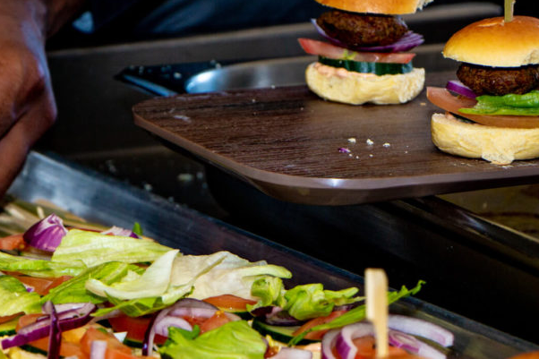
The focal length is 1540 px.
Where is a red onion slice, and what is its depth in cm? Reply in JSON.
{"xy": [391, 47], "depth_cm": 79.0}
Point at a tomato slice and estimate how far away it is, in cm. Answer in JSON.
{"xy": [492, 120], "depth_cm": 66.3}
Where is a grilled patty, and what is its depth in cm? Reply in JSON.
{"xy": [504, 79], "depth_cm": 67.0}
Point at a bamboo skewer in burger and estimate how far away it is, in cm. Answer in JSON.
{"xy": [506, 84], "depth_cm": 67.2}
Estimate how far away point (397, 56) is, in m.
0.78
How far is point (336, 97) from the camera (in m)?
0.77
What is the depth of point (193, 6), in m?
1.08
